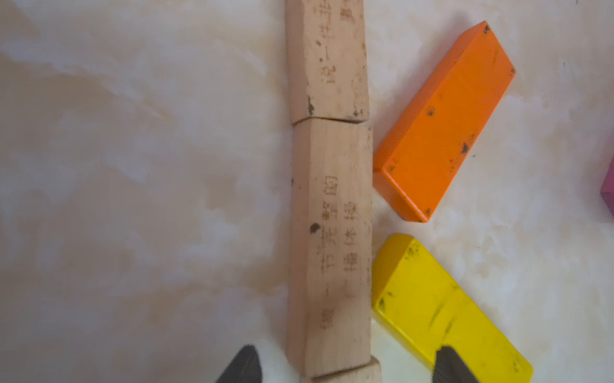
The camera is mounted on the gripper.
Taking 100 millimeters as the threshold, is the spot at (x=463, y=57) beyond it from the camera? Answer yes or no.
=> Yes.
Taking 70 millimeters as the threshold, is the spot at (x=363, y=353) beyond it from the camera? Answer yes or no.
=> Yes.
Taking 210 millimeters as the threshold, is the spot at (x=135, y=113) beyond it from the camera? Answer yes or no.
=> No.
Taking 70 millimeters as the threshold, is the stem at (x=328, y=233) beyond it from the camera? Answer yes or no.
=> Yes.
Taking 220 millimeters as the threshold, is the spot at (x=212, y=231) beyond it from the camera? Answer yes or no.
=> No.
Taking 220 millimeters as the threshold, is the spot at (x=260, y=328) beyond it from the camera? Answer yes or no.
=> No.
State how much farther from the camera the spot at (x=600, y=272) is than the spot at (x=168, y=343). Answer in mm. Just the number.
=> 92
